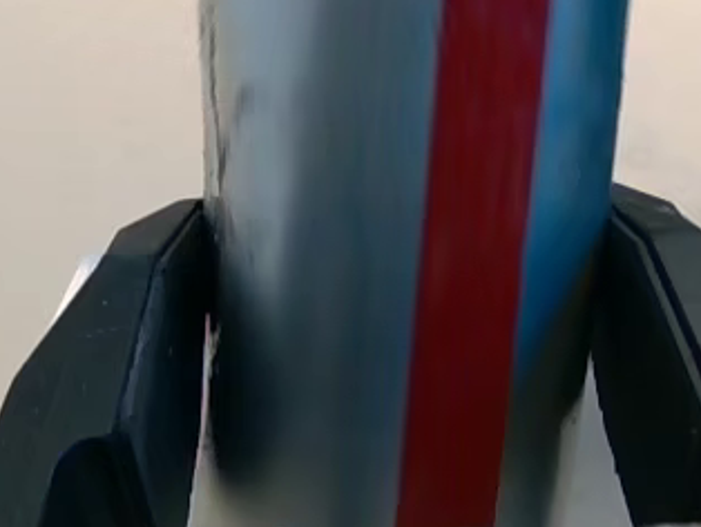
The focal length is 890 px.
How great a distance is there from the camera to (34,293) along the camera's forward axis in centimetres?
30.4

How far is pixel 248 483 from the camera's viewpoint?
0.363 ft

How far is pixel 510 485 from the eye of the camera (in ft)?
0.36

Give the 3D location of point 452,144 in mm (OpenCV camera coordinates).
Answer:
(11, -13, 97)

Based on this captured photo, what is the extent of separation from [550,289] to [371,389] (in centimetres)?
2.4

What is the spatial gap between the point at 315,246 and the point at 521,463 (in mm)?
37

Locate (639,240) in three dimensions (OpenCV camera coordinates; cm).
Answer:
(3.5, -0.3, 10.7)

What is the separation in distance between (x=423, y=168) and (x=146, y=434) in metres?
0.04

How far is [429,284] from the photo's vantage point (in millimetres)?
101

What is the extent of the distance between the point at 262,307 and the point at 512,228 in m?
0.03

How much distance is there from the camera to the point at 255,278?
0.11 meters

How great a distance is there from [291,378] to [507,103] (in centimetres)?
4.0

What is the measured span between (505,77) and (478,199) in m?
0.01

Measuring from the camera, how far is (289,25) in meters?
0.09

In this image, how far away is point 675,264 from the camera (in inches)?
4.02

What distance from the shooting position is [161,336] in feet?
0.33

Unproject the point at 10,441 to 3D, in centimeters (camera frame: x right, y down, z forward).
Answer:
(-3.3, 1.7, 8.7)

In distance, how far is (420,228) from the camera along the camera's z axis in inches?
3.91
